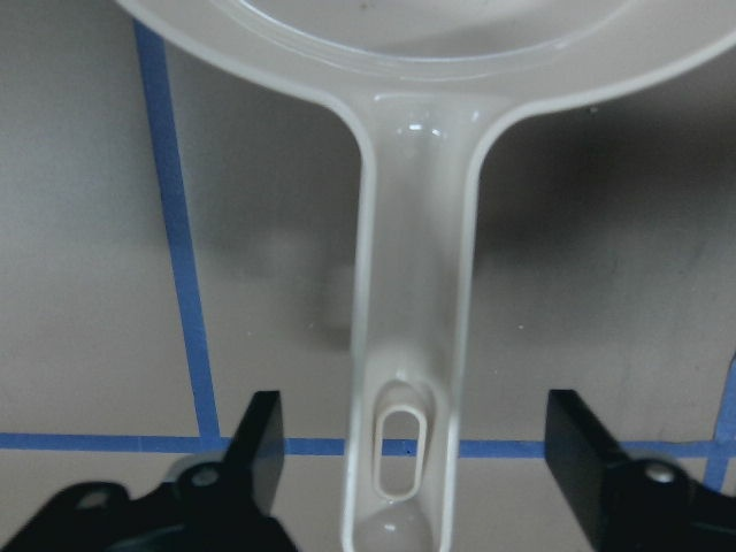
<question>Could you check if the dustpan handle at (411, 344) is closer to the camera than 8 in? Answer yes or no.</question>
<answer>Yes</answer>
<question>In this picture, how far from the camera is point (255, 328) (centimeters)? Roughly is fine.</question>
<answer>Estimated at 23 cm.</answer>
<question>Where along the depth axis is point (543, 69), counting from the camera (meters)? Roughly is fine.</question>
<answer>It's roughly 0.17 m from the lens.</answer>
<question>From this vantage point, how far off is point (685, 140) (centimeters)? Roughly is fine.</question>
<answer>Around 20 cm.</answer>
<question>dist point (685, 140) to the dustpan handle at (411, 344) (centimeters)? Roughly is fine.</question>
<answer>Straight line: 13 cm.</answer>
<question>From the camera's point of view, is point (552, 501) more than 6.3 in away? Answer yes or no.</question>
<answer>Yes</answer>
